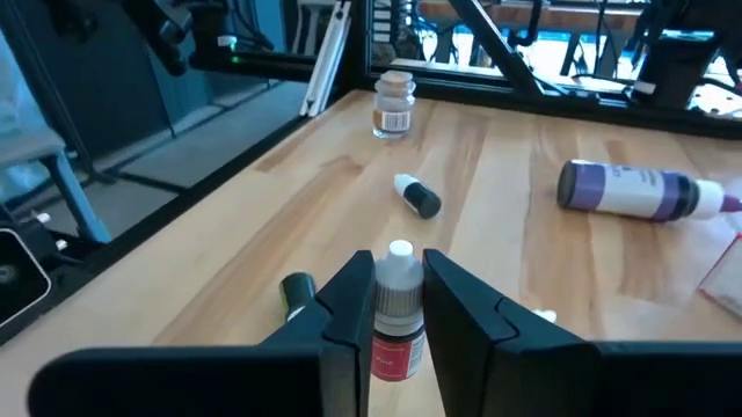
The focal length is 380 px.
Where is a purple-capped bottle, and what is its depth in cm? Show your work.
Position in the image: (655, 195)
Edges: (647, 218), (653, 170)
Span in pixels = sqrt((653 - 647)^2 + (218 - 170)^2) = 48 px
Physical span: about 3.4 cm
Depth = focal length * physical span / span in pixels = 380 * 3.4 / 48 = 26.9 cm
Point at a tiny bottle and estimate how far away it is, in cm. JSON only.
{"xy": [398, 348], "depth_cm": 10.7}
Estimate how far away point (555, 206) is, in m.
0.283
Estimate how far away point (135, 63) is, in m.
2.044
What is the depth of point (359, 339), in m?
0.064
